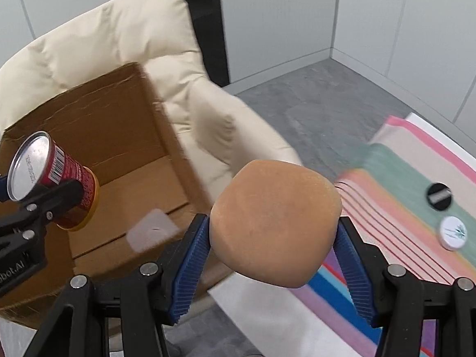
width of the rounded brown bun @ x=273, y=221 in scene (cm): 5.7
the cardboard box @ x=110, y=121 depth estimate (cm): 36.8
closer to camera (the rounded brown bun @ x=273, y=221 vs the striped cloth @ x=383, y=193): rounded brown bun
